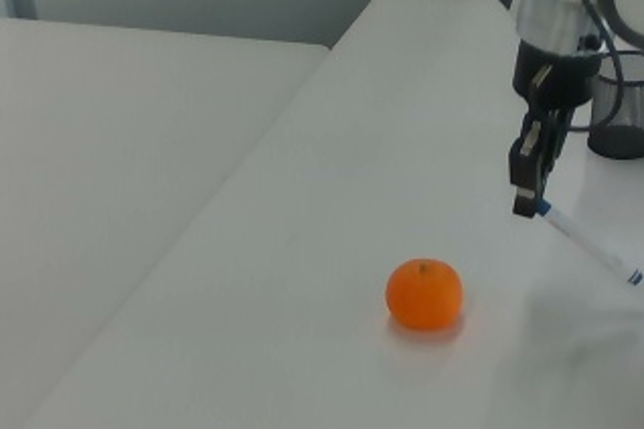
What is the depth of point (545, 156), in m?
1.147
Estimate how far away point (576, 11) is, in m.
1.036
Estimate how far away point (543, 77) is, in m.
1.087
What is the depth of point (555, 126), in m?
1.127
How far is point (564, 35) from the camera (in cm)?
105.1
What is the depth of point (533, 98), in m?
1.102
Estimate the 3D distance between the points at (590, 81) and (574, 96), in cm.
1.9
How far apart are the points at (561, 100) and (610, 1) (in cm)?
16.5
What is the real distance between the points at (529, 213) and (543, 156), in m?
0.062
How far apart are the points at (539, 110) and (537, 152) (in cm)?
3.8
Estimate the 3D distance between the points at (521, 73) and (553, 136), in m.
0.068
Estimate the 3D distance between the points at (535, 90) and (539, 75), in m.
0.014
